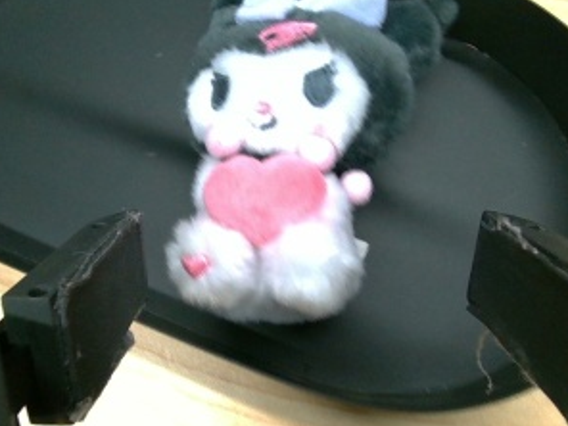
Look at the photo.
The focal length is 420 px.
how far away is the plush toy at pixel (277, 181) from the tray at pixel (12, 114)
Give it in millimetres.
Answer: about 140 millimeters
Compare the depth of the plush toy at pixel (277, 181) and the tray at pixel (12, 114); which is closer to the camera?
Answer: the plush toy
What distance separates the spot at pixel (528, 14) from the spot at pixel (283, 10) (millimetres)?
Answer: about 94 millimeters
Give the depth of the spot at pixel (528, 14) relative to the camera. Give it in millimetres.
Answer: about 157 millimeters
depth check: the spot at pixel (547, 64) vs the spot at pixel (283, 10), which is farther
Answer: the spot at pixel (547, 64)
How far back from the lens is the spot at pixel (114, 240) (millimetres)?
Answer: about 81 millimeters
How far does the spot at pixel (496, 361) lie from the point of view of this shot (millimetres)?
Answer: about 139 millimeters
